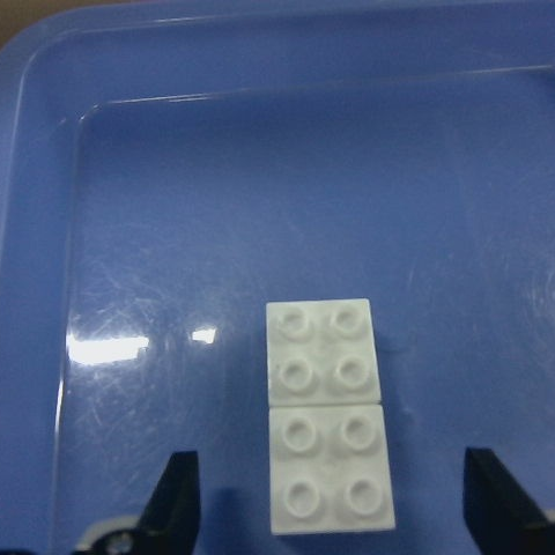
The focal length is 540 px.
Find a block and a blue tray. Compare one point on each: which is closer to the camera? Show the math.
Block: pixel (330, 476), depth: about 14.3 cm
Blue tray: pixel (186, 164), depth: about 21.4 cm
Comparison: 14.3 < 21.4
Closer to the camera: block
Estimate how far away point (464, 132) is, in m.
0.22
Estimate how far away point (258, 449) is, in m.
0.16
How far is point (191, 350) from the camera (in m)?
0.18
